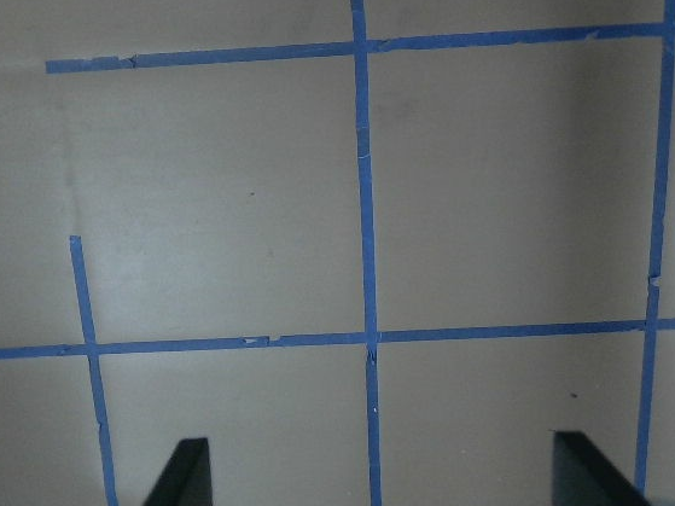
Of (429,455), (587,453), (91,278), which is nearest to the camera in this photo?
(587,453)

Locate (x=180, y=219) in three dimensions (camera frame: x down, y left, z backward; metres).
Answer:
(-0.028, 0.132, -0.471)

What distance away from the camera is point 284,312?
19.22 inches

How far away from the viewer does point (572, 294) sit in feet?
1.574

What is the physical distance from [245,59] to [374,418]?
1.074 ft

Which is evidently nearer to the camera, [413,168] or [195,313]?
[413,168]

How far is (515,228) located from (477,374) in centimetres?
13.4

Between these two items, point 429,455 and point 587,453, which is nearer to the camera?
point 587,453

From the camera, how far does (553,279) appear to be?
0.477 meters

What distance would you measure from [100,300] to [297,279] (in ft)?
0.566

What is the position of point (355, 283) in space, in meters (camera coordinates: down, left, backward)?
(0.026, -0.015, -0.481)

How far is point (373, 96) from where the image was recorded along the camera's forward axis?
44.6 centimetres

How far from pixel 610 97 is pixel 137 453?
1.682ft

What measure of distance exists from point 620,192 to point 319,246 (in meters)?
0.251

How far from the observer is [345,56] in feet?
1.442

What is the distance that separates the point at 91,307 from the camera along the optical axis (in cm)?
49.0

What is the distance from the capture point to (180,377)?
50.4 centimetres

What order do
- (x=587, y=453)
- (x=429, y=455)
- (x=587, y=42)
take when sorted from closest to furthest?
(x=587, y=453), (x=587, y=42), (x=429, y=455)

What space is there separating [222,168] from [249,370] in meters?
0.179

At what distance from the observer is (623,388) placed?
19.61 inches

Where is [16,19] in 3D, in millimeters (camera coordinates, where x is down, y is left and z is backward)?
(-184, 253, -437)

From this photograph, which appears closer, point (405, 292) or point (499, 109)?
point (499, 109)

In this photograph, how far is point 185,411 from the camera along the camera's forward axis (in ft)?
1.677
